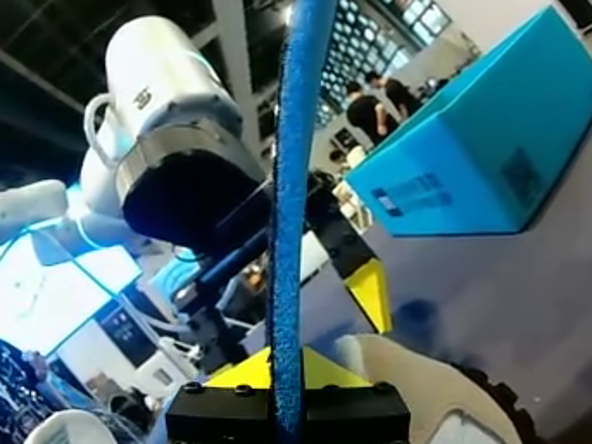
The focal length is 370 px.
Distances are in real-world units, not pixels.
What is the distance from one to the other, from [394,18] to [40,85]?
21.764ft

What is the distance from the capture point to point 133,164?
0.593ft

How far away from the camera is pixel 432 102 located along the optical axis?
26.69 inches

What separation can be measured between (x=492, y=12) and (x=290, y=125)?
20.091 feet

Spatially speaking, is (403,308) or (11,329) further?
(11,329)

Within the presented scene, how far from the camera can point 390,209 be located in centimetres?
56.0

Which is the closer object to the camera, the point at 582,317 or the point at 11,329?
the point at 582,317

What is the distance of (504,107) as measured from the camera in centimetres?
30.6

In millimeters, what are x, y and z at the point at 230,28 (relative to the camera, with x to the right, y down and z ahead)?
(-1224, -3633, 6073)

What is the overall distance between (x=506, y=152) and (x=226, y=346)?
0.985 ft

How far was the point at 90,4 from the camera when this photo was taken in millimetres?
3947

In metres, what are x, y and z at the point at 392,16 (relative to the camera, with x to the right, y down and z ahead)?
(1.996, -4.193, 6.409)

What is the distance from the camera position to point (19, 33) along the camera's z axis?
3430 millimetres

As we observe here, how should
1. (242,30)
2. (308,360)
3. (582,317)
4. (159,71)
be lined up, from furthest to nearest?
1. (242,30)
2. (159,71)
3. (582,317)
4. (308,360)

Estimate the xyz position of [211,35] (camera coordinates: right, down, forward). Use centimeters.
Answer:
(-154.9, -343.1, 594.5)

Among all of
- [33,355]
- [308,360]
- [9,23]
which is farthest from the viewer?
[9,23]

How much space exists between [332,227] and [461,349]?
0.15 meters

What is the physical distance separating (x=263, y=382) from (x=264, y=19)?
7.57m

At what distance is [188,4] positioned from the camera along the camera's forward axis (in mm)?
5154

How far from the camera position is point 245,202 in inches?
8.90

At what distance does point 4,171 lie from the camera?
465.7cm

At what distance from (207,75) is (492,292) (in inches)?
11.76

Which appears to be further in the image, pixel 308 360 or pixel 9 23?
pixel 9 23
